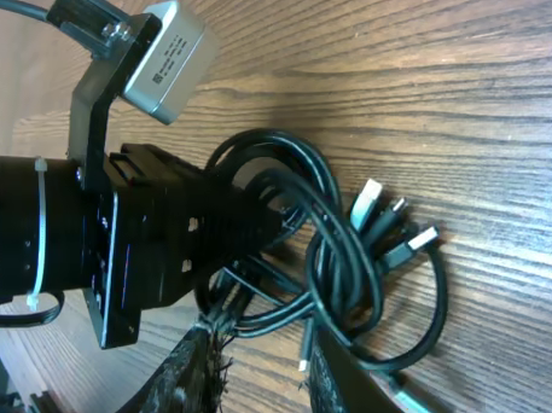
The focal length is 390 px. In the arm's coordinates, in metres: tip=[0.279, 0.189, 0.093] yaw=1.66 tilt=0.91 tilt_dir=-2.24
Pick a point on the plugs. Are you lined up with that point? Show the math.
Plugs: pixel (385, 221)
Where the gripper would land, going straight down: (430, 305)
Error right in the picture ≈ -0.017 m
Error up in the picture ≈ 0.037 m
Picture right, in the arm's axes = (cos(yaw), sin(yaw)) = (cos(1.66), sin(1.66)) = (-0.089, 0.996)
Picture up, in the arm's axes = (-sin(yaw), cos(yaw)) = (-0.996, -0.089)
Move = error right × picture right + error up × picture up = -0.017 × (-0.089, 0.996) + 0.037 × (-0.996, -0.089) = (-0.035, -0.020) m
New position = tip + move = (0.279, 0.189) + (-0.035, -0.020) = (0.244, 0.169) m
Length of the move = √((-0.035)² + (-0.020)²) = 0.040 m
Lined up (within 0.02 m)? 0.040 ≥ 0.02, so no
